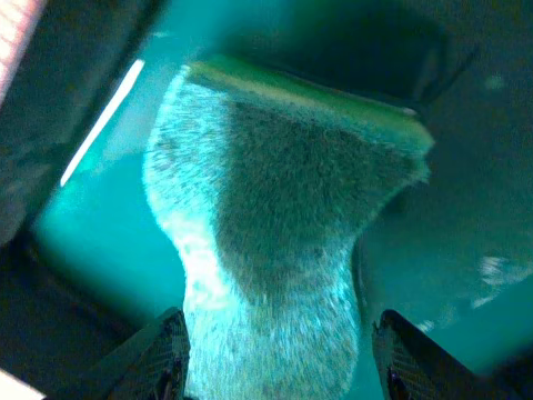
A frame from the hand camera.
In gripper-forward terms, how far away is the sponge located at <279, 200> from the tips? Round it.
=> About 2 centimetres along the axis.
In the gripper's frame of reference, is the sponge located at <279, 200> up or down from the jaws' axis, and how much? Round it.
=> Shift 3 centimetres up.
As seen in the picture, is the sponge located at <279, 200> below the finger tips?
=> No.
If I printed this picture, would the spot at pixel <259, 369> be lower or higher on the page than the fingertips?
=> The spot at pixel <259, 369> is lower in the picture.
